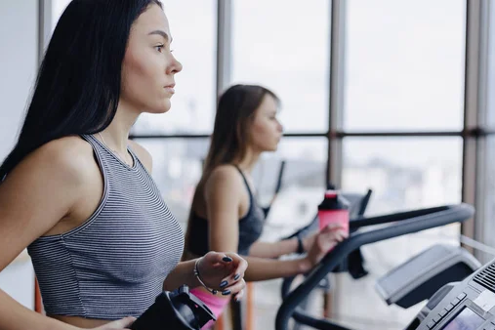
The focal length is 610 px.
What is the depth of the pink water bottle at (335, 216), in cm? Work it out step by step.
Edge pixels: (328, 189), (346, 237)
Real span ≈ 15.1 cm
Span in pixels = √((346 − 328)² + (237 − 189)²) = 51 px
Distance from the camera = focal length × real span / span in pixels = 610 × 15.1 / 51 = 180.6 cm
